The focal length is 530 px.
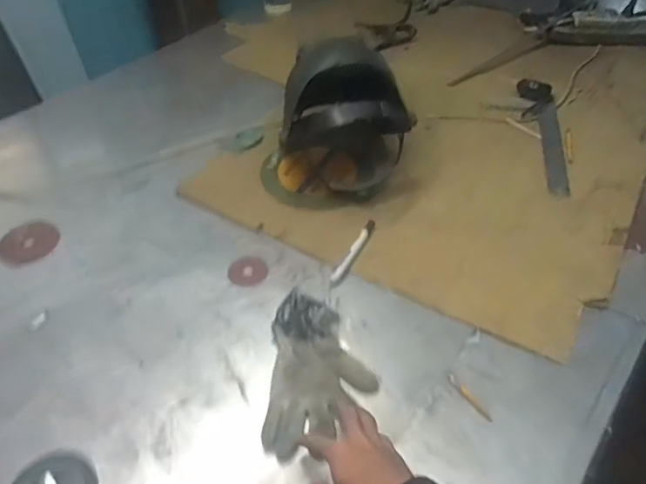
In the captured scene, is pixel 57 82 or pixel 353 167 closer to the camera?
pixel 353 167

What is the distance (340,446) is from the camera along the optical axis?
1.764ft

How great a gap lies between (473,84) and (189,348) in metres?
0.85

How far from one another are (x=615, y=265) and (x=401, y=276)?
334 millimetres

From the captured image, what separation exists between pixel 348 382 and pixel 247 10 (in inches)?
66.13

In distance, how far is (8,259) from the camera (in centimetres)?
85.1

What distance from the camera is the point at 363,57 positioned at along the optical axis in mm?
884

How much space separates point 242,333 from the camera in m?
0.76

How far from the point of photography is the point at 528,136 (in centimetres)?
105.6

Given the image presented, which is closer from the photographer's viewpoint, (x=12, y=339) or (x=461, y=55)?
(x=12, y=339)

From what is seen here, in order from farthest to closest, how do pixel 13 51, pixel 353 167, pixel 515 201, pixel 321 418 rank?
pixel 13 51, pixel 353 167, pixel 515 201, pixel 321 418

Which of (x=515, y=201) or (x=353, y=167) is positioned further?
(x=353, y=167)

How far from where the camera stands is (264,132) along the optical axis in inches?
41.49

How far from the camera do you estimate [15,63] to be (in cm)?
133.1

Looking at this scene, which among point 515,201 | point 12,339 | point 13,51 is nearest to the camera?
point 12,339

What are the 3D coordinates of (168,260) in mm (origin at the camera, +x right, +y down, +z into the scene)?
(-248, 30, 851)

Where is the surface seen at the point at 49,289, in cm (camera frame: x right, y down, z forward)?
(-41.9, 7.3, 81.1)

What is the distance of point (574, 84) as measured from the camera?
3.916ft

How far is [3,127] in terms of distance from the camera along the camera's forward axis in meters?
1.15

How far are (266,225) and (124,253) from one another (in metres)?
0.24

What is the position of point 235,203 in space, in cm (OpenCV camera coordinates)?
(-15.6, -6.9, 94.2)

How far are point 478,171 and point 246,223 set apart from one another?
16.96 inches

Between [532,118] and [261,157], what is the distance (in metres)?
0.57
